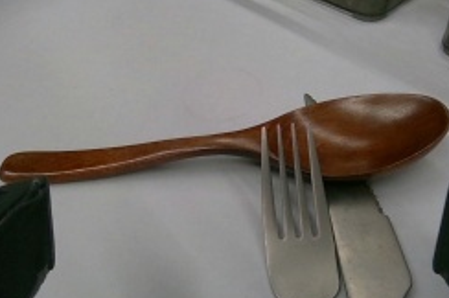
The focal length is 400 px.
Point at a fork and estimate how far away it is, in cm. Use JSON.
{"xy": [299, 245], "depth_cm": 13.9}
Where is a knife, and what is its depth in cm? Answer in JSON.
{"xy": [374, 267], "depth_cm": 13.1}
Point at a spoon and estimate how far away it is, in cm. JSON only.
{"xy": [376, 129], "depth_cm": 14.4}
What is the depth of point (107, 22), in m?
0.260
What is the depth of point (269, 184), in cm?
15.3
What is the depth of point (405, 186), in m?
0.149
